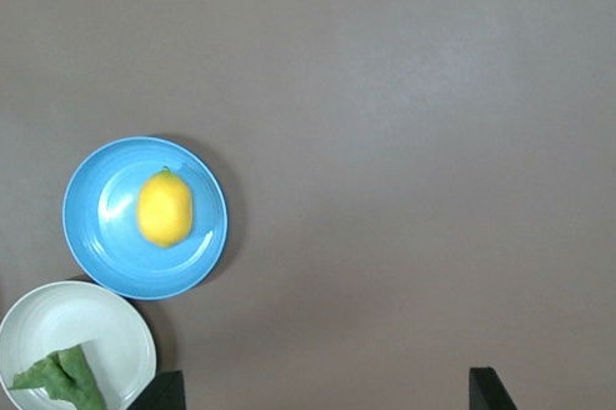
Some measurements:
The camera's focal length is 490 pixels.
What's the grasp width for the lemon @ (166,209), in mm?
59 millimetres.
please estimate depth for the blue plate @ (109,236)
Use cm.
59.6 centimetres.
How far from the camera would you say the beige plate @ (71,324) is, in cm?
61.2 centimetres.
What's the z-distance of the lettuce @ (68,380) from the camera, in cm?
59.0 centimetres.
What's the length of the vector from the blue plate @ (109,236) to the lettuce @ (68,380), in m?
0.184 metres.
